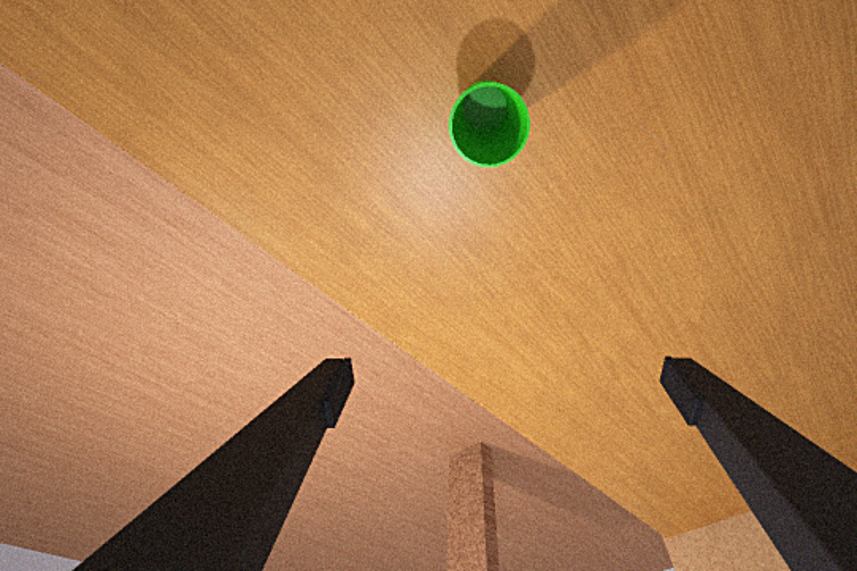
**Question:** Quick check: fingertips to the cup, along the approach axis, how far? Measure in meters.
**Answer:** 0.354 meters

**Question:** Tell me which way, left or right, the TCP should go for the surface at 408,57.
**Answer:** left

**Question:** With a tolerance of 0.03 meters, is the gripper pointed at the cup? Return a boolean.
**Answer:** false

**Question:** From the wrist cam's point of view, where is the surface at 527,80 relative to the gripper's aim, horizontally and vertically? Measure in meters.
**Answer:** 0.042 meters to the right, then 0.104 meters up

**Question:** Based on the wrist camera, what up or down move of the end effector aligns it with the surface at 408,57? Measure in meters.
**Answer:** 0.123 meters up

